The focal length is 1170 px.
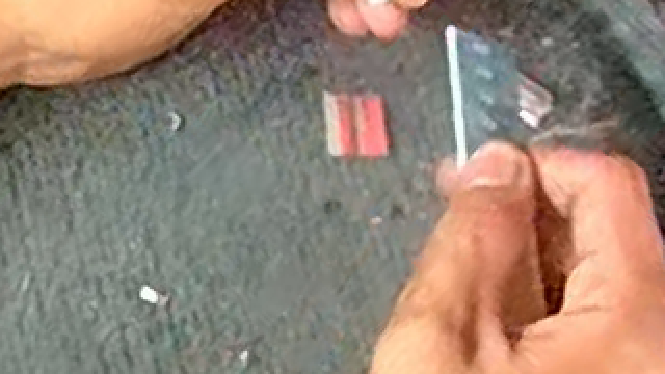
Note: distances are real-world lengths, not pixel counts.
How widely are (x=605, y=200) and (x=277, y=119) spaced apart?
0.110 m

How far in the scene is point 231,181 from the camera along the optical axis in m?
0.359

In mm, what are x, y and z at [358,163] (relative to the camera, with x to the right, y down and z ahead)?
(8, -7, 363)

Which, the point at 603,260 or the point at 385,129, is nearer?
the point at 603,260

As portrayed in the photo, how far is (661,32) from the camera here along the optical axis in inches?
14.20

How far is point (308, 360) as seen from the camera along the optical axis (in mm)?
346

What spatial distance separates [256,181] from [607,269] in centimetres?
11.6

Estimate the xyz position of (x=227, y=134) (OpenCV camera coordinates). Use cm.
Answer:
(-3.3, -1.7, 36.2)

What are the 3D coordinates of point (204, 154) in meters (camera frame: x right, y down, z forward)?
(-0.040, -0.010, 0.360)

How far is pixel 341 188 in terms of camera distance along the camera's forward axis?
0.360m

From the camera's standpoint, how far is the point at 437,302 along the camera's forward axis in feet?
0.925

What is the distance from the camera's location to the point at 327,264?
354 mm

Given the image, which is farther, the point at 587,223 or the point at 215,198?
the point at 215,198

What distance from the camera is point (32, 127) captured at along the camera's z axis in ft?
1.169

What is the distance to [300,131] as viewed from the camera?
0.363 metres

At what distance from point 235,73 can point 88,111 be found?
48 mm

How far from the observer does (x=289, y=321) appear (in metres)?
0.349

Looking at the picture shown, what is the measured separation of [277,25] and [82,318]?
0.110m

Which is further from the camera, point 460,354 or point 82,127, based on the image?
point 82,127

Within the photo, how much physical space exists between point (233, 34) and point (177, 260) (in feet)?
0.246

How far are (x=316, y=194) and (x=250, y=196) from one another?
0.020 meters
